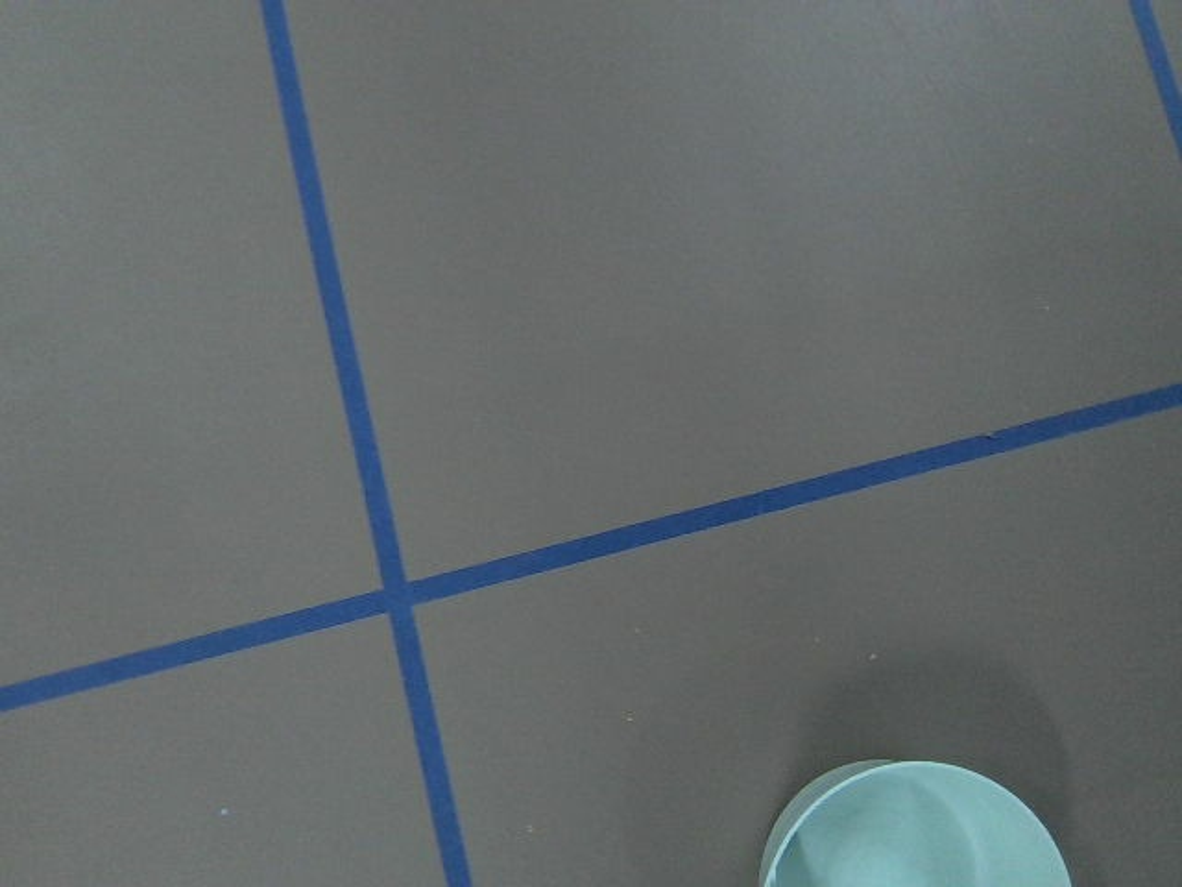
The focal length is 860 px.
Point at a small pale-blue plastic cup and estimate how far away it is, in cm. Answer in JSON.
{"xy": [876, 823], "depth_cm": 36.7}
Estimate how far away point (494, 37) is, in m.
0.39
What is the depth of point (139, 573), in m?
0.36
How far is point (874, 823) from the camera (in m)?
0.37
